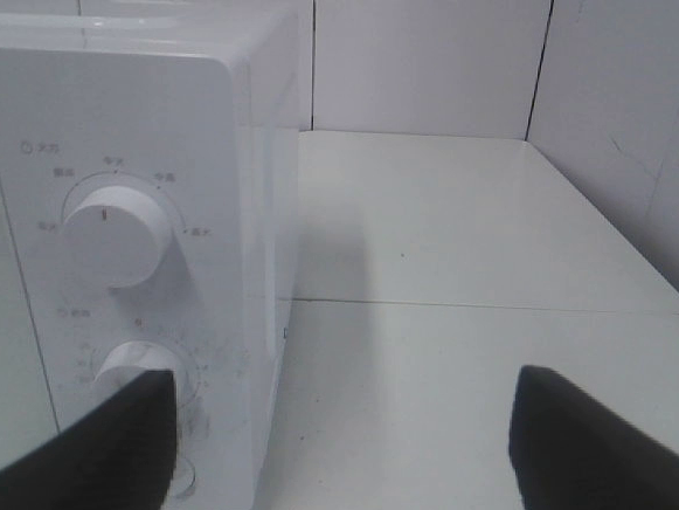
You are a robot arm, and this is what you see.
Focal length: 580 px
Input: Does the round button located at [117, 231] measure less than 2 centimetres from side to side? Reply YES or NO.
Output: NO
